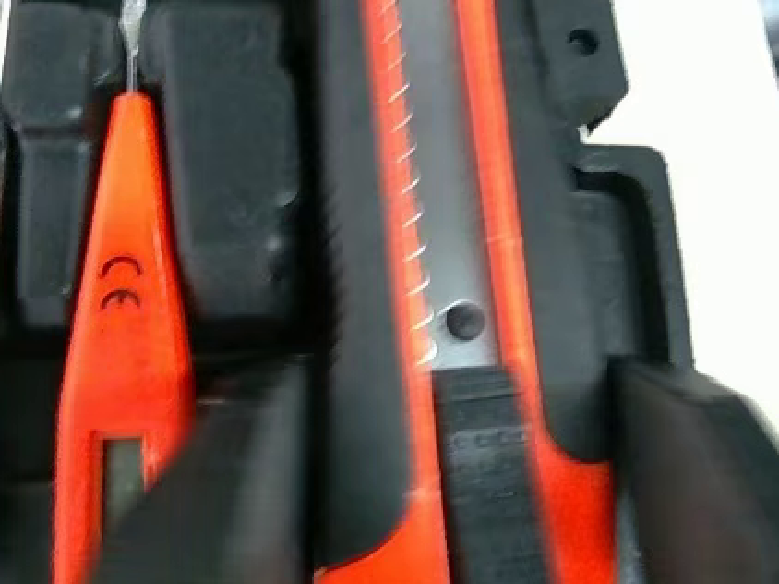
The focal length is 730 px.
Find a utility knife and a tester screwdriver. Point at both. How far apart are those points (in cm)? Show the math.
Utility knife: at (432, 359), depth ≈ 9.5 cm
Tester screwdriver: at (115, 320), depth ≈ 9.5 cm
Gap across the image ≈ 4.2 cm
Depth gap = 9.5 - 9.5 = 0.0 cm
Straight-line distance = sqrt(gap across the image^2 + depth gap^2) = sqrt(4.2^2 + 0.0^2) = 4.2 cm
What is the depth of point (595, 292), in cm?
10.3
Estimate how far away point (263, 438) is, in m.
0.08
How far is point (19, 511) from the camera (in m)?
0.10
